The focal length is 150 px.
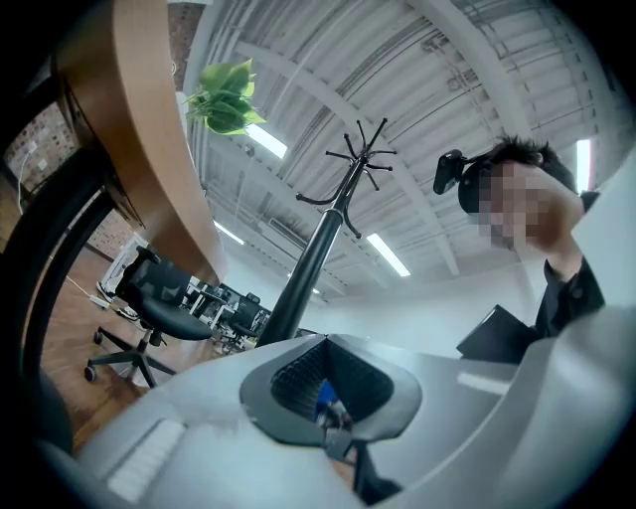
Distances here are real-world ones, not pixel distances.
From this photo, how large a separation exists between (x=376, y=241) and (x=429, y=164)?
4.468 feet

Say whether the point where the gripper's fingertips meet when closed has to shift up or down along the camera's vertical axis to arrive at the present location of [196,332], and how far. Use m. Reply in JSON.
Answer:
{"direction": "down", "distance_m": 0.341}

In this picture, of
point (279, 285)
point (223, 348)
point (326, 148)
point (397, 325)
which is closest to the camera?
point (326, 148)

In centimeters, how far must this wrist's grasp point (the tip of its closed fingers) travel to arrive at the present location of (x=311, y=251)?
19.4

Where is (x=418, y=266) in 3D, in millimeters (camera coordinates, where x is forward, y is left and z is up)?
(3213, -2226, -157)

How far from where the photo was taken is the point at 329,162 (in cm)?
209.6

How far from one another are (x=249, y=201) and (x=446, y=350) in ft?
17.477

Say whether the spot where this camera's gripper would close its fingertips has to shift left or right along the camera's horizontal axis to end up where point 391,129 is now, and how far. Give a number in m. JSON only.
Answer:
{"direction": "right", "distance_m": 0.829}

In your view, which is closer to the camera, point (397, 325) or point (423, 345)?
point (423, 345)

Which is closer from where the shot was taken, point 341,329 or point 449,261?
point 449,261

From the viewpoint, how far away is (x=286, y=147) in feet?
4.992

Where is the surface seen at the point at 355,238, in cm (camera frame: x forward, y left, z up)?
(325.3, -67.6, 49.0)

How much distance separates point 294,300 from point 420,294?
367.4 centimetres

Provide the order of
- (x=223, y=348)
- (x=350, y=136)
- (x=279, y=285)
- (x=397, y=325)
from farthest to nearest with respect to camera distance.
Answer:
1. (x=279, y=285)
2. (x=397, y=325)
3. (x=223, y=348)
4. (x=350, y=136)

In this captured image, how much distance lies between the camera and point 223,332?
387.1 cm

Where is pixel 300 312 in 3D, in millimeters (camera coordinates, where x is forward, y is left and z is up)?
(233, 39, -85)

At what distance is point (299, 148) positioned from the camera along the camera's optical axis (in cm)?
203.5

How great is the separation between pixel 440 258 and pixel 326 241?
3.505 meters

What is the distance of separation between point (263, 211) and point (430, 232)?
3.727 m

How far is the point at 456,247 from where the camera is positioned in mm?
2381

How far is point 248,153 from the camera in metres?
1.778

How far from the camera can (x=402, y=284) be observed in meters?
3.584

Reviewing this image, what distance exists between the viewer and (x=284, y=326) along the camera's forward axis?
21.1cm

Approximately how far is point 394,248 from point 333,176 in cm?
191.7

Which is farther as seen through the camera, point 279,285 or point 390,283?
point 279,285

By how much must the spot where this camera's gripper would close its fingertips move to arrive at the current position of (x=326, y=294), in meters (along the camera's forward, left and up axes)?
(5.590, -0.060, -1.284)

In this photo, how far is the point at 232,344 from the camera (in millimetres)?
2373
